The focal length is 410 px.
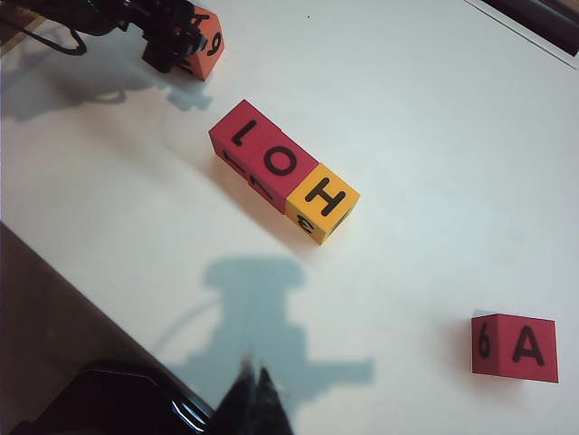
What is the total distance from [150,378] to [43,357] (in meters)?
0.317

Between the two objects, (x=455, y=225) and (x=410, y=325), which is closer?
(x=410, y=325)

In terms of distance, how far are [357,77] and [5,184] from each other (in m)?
0.394

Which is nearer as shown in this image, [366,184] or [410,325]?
[410,325]

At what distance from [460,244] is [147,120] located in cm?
35.7

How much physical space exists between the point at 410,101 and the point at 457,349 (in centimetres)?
27.0

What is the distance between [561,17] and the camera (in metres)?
0.519

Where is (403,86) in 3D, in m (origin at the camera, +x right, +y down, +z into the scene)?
(0.127, -0.150, 0.478)

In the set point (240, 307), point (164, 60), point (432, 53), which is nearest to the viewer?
point (164, 60)

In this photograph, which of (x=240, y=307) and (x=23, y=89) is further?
(x=23, y=89)

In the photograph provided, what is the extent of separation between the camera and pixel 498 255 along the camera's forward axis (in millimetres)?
421

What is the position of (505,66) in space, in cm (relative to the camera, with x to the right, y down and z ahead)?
(25.1, -17.8, 49.2)

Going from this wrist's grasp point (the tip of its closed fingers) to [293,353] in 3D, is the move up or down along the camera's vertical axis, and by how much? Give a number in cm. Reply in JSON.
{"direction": "down", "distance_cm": 9.1}

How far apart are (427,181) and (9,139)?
44.7 cm

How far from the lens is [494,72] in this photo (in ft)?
1.606

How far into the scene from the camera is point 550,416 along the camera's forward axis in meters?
0.377

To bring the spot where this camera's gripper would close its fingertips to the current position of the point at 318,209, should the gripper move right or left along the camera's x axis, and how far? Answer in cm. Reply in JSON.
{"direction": "right", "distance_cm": 3.0}

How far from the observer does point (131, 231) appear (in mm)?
412

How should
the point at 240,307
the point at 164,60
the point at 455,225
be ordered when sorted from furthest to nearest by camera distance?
the point at 455,225
the point at 240,307
the point at 164,60

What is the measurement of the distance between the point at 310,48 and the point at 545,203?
314 mm

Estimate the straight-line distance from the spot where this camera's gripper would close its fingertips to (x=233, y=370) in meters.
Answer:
0.303

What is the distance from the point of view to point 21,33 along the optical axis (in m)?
0.471

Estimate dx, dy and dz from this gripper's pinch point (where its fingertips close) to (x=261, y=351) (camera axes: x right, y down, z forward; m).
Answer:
(-0.022, 0.088, 0.287)

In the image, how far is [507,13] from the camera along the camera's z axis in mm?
518

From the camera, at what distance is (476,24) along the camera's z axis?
0.510 meters

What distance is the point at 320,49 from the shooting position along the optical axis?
48.9cm

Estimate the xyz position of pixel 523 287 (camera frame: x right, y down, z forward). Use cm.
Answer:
(22.8, 7.1, 41.2)
